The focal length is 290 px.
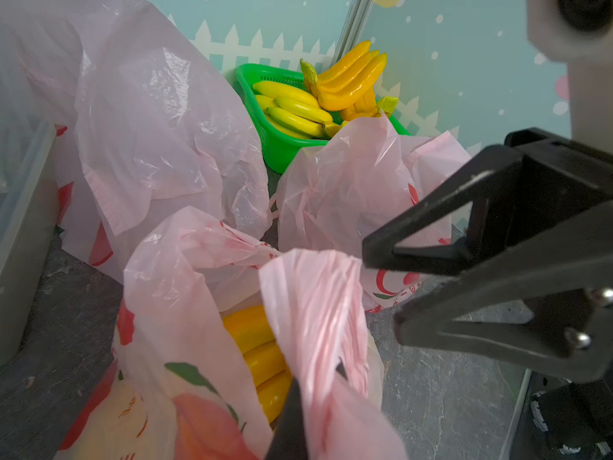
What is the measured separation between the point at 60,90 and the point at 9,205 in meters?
0.137

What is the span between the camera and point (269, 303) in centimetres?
8.7

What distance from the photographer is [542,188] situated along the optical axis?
12.1 cm

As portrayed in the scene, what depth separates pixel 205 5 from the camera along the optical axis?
20.47 inches

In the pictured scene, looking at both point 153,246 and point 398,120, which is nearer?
point 153,246

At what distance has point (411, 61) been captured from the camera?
0.695 meters

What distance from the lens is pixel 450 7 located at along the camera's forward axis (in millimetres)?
611

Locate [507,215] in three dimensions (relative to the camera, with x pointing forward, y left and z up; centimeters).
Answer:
(13.6, -9.8, 0.6)

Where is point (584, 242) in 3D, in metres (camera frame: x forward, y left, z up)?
(0.084, -0.085, -0.004)

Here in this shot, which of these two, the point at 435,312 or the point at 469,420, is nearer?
the point at 435,312

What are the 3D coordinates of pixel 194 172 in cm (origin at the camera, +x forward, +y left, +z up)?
(26.1, 9.9, 4.8)

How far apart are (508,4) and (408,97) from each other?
9.63 inches

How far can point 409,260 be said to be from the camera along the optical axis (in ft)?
0.457

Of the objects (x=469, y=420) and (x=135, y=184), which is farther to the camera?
(x=469, y=420)

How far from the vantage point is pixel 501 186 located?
0.417 feet

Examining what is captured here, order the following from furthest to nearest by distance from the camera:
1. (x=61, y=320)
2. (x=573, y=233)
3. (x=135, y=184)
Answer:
(x=61, y=320) → (x=135, y=184) → (x=573, y=233)

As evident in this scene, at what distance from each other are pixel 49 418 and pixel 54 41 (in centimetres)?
31.8

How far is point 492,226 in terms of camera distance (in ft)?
0.451

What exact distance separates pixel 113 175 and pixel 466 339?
0.282 meters

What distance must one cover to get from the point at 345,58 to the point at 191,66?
1.654ft

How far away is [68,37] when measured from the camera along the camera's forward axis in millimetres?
279

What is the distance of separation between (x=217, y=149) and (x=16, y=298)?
206 millimetres

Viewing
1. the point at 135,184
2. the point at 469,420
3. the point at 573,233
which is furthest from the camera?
the point at 469,420
